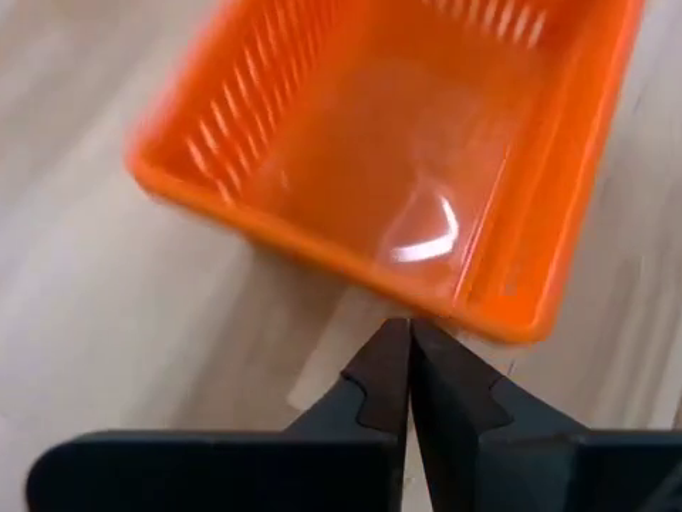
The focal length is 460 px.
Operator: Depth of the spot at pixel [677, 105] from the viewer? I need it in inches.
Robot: Roughly 8.4 in from the viewpoint.
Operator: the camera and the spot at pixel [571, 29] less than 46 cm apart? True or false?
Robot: True.
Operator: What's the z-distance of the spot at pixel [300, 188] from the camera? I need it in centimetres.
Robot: The depth is 19.1 cm.
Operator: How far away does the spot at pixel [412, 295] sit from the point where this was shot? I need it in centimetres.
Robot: About 12.1 cm.
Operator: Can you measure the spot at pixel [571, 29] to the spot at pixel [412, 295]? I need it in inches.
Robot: About 6.7 in, straight-line.
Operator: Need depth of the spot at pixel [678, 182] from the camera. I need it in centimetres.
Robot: Estimated at 20.1 cm.
